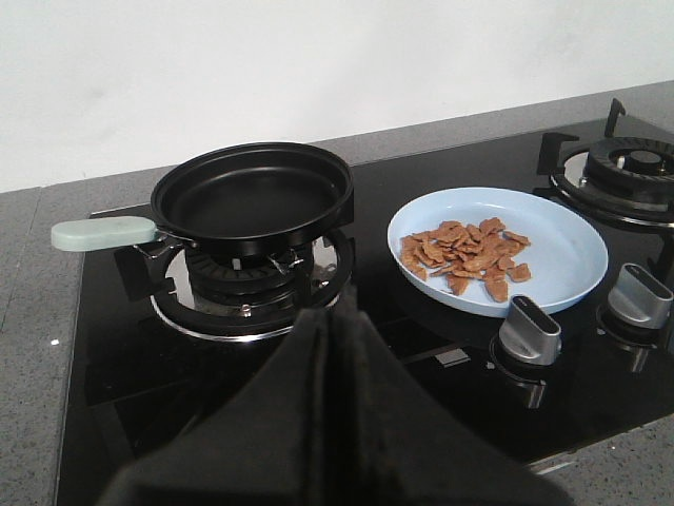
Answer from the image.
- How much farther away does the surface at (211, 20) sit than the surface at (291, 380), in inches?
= 20.1
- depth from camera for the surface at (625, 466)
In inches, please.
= 12.1
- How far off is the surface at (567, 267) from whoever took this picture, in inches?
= 17.6
